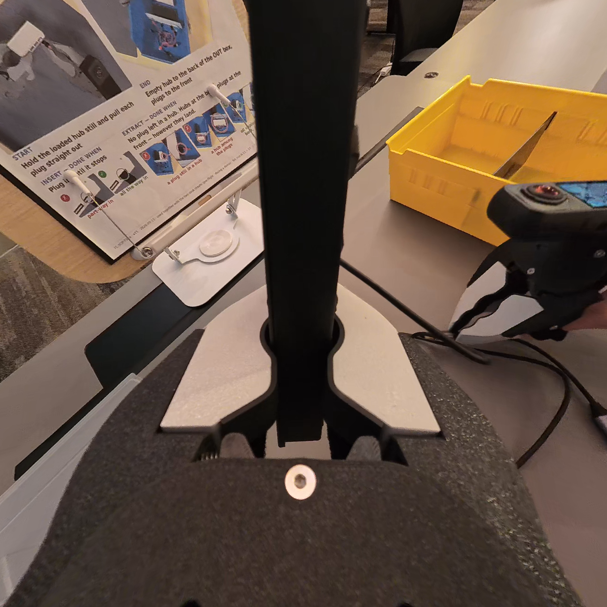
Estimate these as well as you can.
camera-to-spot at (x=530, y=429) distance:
0.26 m.
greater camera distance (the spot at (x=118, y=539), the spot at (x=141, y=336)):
The spot at (x=141, y=336).
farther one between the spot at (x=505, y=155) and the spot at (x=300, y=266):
The spot at (x=505, y=155).
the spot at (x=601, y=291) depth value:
0.19 m.
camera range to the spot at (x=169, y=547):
0.04 m.
